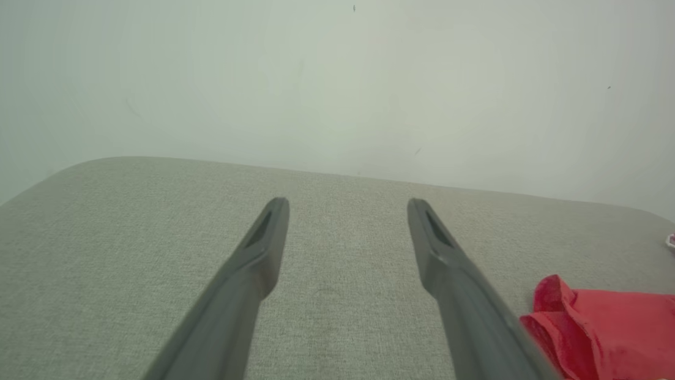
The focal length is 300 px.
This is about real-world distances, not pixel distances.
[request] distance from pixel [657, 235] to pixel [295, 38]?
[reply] 27.1 in.
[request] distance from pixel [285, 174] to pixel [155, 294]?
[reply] 9.7 in.
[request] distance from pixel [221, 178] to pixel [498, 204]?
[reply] 16.1 in.
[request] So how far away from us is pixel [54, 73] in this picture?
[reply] 20.6 in.
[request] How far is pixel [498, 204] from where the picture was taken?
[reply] 17.7 in.
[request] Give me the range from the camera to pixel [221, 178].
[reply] 15.6 in.
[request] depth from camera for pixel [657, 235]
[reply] 17.6 in.
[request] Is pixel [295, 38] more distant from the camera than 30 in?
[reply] No.
